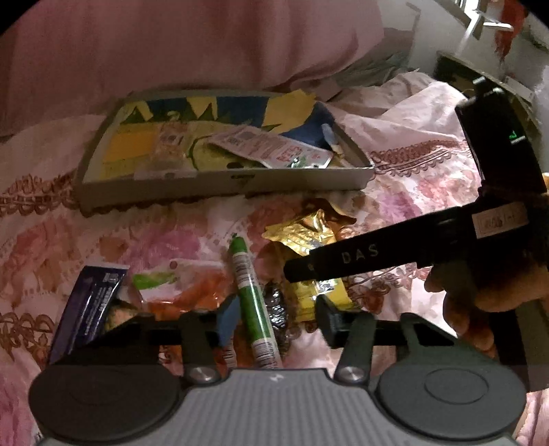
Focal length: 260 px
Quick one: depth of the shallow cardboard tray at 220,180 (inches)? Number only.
9.7
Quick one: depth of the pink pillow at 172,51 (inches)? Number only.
15.6
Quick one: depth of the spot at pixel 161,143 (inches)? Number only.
9.2
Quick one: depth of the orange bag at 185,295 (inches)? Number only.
7.2
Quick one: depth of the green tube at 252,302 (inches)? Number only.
7.1
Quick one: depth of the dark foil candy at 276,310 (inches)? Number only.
7.7
